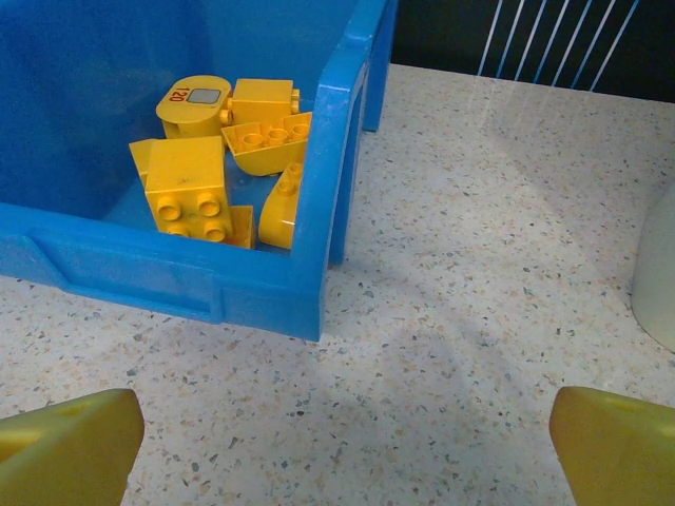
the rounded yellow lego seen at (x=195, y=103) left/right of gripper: left
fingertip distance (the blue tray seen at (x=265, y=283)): 6 centimetres
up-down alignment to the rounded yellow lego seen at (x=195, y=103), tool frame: 4 centimetres up
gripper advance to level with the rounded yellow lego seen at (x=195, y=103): 21 centimetres
